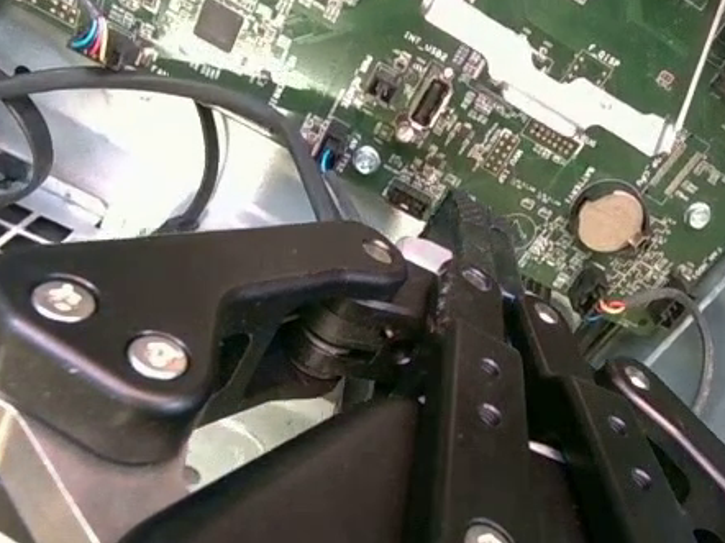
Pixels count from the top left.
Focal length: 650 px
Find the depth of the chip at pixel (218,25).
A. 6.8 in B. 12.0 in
A
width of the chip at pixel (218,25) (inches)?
0.4 in
